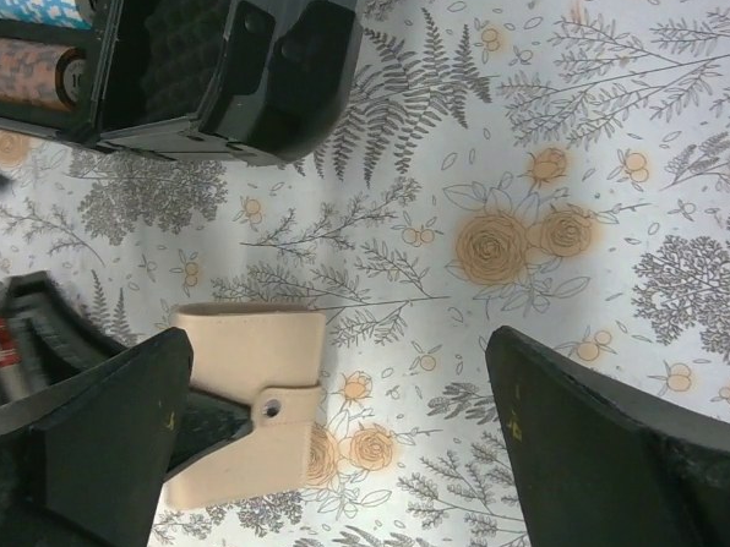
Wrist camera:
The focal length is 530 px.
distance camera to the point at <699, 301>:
0.288m
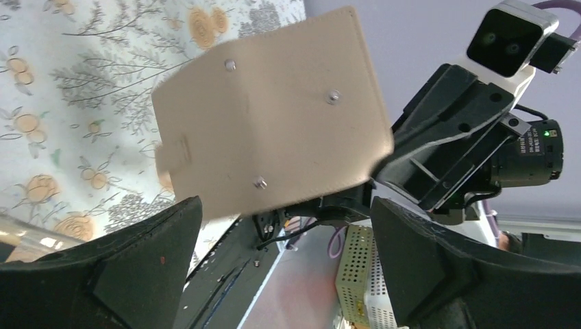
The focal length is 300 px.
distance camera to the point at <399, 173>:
0.192m
